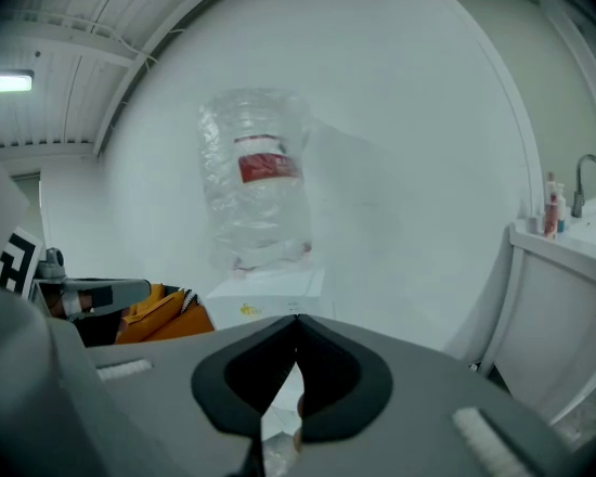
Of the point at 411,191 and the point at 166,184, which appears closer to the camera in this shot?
the point at 411,191

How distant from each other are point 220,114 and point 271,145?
161 mm

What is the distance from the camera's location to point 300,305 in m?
0.301

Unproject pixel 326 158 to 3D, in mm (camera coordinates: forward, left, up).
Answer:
(523, -98, 272)

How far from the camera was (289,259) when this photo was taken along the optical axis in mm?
402

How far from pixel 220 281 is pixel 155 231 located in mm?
707

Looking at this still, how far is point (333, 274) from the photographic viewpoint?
2.014 ft

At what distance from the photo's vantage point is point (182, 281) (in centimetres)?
102.5

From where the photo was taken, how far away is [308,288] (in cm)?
31.7

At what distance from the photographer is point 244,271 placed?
422 millimetres

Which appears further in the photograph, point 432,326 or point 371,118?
point 432,326

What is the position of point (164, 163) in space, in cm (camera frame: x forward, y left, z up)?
(82.0, 85.2, 47.9)

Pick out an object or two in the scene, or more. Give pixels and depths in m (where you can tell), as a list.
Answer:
- bottle (258, 191): 0.340 m
- tap (578, 204)

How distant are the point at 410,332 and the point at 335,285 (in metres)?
0.398

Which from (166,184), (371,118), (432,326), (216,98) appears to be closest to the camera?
(216,98)

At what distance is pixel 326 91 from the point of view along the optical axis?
0.462m

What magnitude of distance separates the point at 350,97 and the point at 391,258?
579 millimetres

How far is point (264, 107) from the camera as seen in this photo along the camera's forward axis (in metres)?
0.316
